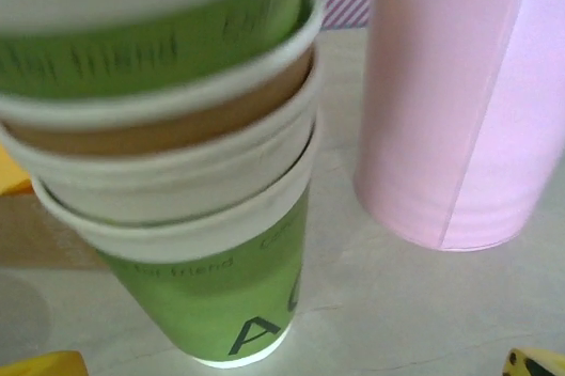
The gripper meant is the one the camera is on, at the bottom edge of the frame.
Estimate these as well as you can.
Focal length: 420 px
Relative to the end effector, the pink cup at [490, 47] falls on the right.
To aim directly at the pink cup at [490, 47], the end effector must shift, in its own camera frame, up.
